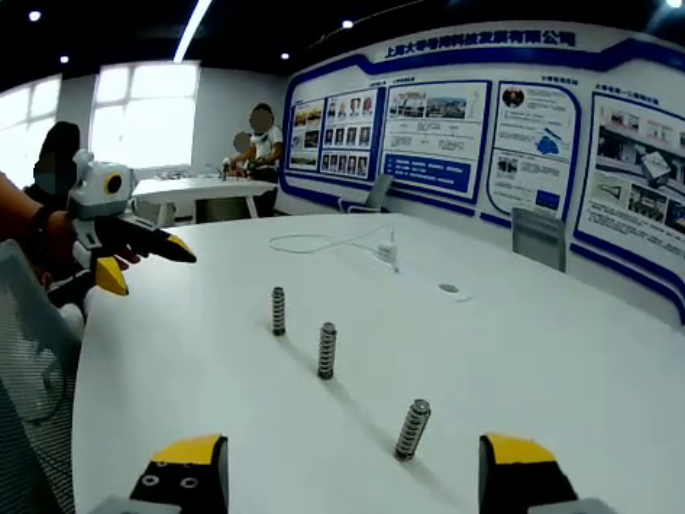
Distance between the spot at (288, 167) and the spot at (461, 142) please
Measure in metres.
About 3.086 metres
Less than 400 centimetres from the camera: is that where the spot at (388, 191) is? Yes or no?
Yes
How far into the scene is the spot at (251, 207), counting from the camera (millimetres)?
About 2345 millimetres
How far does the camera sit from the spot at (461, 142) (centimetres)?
About 229.7 centimetres
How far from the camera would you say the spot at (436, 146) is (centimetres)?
About 251.0 centimetres
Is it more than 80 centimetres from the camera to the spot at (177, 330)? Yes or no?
No
